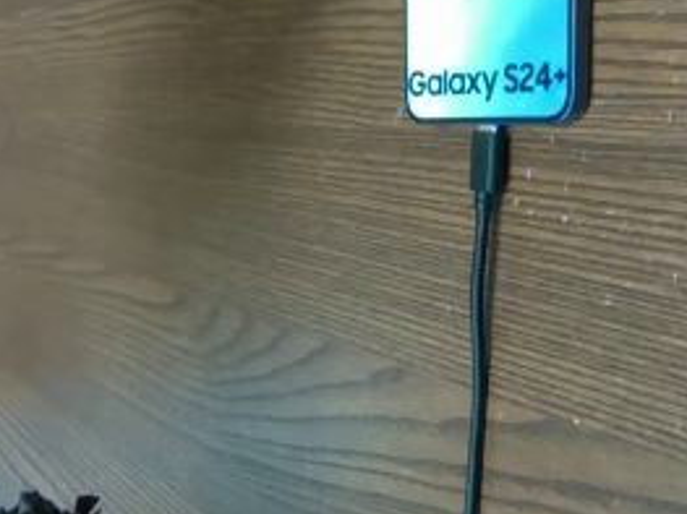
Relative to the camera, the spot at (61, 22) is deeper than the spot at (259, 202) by 0.17 m.
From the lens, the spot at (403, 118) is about 0.31 m away.
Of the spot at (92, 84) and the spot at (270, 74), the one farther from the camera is the spot at (92, 84).
